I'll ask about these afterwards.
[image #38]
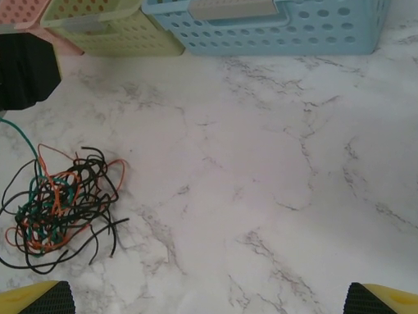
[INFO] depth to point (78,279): 33.2 centimetres
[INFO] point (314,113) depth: 27.4 centimetres
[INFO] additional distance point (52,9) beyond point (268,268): 21.5 centimetres
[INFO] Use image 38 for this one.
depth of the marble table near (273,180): 26.8 centimetres
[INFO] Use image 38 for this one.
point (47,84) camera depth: 31.1 centimetres
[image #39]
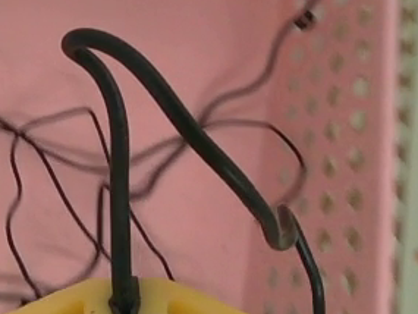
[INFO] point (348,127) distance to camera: 23.3 centimetres
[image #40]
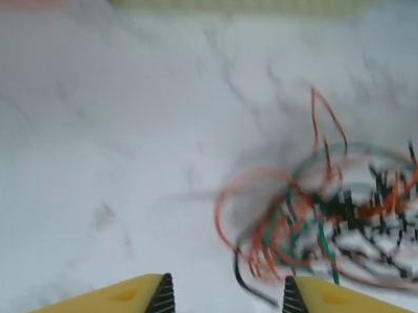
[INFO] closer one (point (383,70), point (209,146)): point (209,146)
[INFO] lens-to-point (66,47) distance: 22.5 centimetres
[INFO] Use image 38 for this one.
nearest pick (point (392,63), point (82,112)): point (392,63)
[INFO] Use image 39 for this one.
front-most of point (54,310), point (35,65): point (54,310)
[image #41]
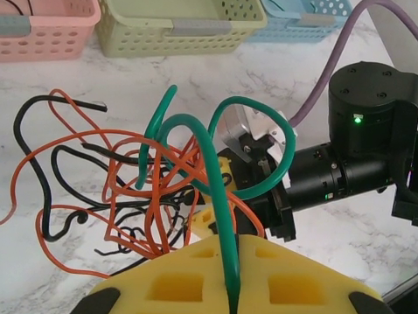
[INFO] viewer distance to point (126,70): 42.5 centimetres
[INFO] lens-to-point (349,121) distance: 25.7 centimetres
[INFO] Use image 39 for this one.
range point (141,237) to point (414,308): 14.4 centimetres
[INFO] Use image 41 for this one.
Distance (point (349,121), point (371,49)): 54.3 centimetres
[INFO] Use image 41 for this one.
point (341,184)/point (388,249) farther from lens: point (388,249)
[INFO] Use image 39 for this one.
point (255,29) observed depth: 29.4 centimetres
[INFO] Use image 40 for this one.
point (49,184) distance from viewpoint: 21.2 centimetres
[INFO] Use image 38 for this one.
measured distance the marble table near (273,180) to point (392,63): 13.0 centimetres
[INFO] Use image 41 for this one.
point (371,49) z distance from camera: 70.1 centimetres
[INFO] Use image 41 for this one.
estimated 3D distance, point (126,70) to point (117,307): 39.7 centimetres
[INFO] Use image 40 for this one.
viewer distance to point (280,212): 27.6 centimetres
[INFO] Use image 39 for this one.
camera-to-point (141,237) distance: 25.3 centimetres
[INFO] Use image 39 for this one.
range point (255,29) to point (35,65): 11.3 centimetres
